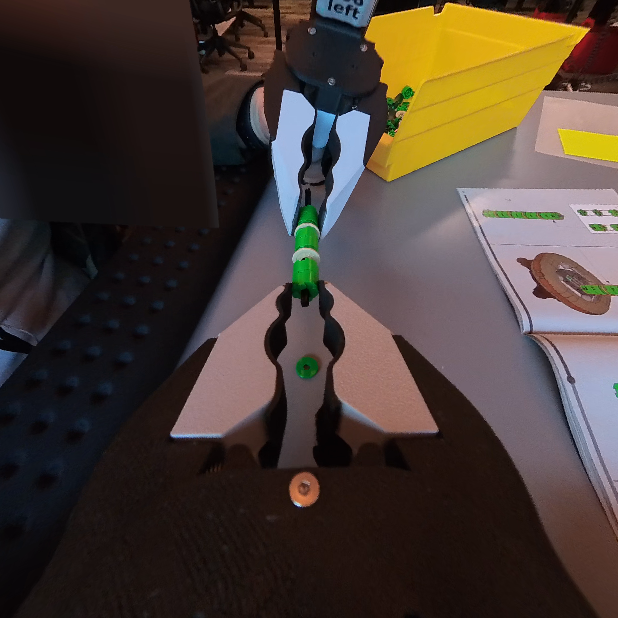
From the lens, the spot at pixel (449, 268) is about 9.5 inches away.
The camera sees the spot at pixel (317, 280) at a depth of 5.8 inches.
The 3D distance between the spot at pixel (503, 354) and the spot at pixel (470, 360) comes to 1.1 inches.
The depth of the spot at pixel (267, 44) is 122.4 inches.
